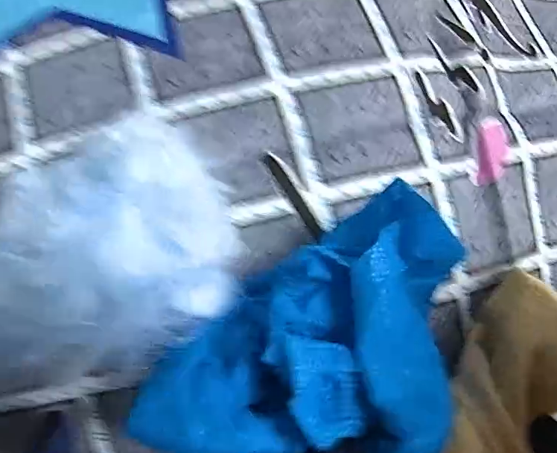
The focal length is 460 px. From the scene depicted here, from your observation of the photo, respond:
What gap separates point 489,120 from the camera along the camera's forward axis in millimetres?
154

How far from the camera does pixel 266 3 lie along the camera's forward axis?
0.494 feet

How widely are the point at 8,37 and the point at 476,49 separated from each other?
0.573ft

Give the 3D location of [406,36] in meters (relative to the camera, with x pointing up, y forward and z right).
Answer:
(0.070, 0.155, 0.049)

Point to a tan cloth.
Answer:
(520, 390)

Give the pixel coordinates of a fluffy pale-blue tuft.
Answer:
[49,287]

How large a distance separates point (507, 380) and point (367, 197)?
7.1cm

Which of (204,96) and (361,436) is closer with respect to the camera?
(361,436)

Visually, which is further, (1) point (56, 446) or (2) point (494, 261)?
(2) point (494, 261)

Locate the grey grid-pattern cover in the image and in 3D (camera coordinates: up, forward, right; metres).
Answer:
(349,18), at (0.075, 0.153, 0.028)

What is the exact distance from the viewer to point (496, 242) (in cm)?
14.8

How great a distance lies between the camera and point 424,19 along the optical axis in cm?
15.7

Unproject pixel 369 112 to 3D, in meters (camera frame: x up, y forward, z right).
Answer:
(0.038, 0.148, 0.031)

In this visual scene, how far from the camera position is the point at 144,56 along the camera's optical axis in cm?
14.3

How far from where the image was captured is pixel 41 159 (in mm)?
134

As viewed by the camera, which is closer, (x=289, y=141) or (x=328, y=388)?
(x=328, y=388)

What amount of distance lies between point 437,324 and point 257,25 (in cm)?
11.5

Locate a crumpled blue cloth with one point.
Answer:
[318,346]

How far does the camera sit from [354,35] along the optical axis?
0.152 meters

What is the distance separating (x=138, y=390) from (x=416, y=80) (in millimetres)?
139

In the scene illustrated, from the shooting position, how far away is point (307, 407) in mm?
89
